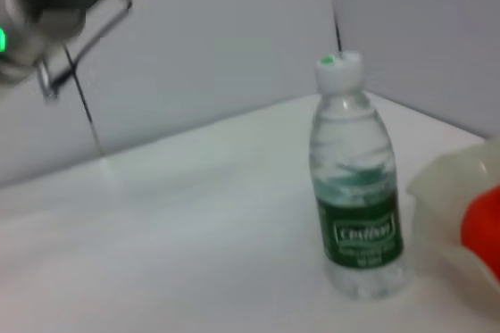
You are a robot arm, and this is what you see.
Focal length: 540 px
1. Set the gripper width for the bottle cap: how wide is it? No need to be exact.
Roughly 0.03 metres.
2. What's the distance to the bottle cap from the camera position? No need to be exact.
Roughly 0.35 metres.
